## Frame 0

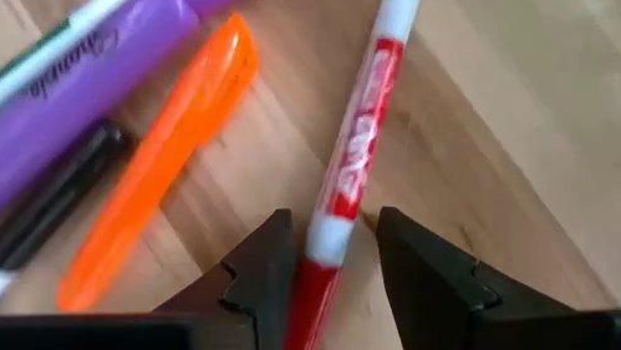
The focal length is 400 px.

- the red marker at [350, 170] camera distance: 3.9 inches.
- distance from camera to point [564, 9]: 4.2 inches.
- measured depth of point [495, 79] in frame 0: 4.2 inches.
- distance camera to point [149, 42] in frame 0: 3.9 inches.
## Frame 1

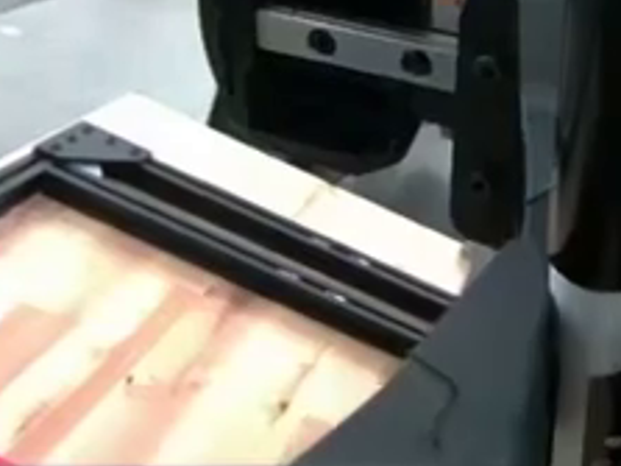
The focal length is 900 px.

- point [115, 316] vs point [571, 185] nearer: Point [571, 185].
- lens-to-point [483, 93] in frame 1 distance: 6.0 inches.
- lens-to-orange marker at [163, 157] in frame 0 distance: 3.9 inches.
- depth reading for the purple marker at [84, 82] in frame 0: 3.8 inches.
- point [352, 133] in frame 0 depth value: 3.9 inches.
